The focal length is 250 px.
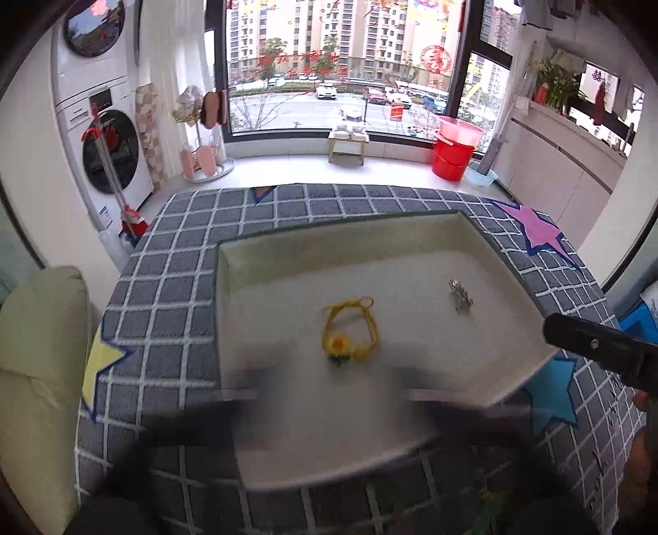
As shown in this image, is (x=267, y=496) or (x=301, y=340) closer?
(x=267, y=496)

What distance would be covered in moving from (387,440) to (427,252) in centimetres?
21.5

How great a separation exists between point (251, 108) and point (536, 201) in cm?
227.3

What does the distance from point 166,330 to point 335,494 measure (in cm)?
20.3

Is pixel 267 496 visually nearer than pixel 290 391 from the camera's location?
Yes

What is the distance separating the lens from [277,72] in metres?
1.39

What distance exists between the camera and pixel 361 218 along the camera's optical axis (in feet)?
0.90

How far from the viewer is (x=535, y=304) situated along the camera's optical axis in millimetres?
200

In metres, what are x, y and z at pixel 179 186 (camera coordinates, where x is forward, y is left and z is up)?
(1.605, 1.171, 0.731)

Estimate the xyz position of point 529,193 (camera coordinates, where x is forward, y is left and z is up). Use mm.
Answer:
(1383, -1474, 658)

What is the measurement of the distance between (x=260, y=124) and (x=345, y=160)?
76.0 cm

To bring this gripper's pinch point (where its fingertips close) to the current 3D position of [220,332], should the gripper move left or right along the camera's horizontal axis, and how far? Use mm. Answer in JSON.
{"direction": "left", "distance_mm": 88}

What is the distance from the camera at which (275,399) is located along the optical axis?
0.17 meters

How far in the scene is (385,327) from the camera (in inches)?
8.74

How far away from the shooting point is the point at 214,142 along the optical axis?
1.53 metres

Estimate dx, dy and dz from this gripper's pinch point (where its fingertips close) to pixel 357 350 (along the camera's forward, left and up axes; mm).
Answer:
(75, -22, -22)

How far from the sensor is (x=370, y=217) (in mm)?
277

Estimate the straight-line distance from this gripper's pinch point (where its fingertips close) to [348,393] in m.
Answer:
0.07

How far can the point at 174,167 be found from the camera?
4.904 feet

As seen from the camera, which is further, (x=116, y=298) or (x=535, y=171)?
(x=535, y=171)

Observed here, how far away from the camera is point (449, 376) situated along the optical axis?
189 millimetres

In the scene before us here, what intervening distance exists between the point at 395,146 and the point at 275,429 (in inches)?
86.82

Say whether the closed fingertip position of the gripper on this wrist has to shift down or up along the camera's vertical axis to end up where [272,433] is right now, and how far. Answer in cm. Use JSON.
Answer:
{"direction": "down", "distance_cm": 7.3}

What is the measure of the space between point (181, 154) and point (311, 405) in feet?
6.47

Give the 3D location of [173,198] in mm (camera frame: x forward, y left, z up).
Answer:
(348, 265, 139)

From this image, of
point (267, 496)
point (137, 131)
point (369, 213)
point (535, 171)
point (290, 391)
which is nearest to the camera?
point (267, 496)

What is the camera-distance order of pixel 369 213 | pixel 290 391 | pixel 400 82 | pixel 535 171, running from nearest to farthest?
pixel 290 391 → pixel 369 213 → pixel 535 171 → pixel 400 82
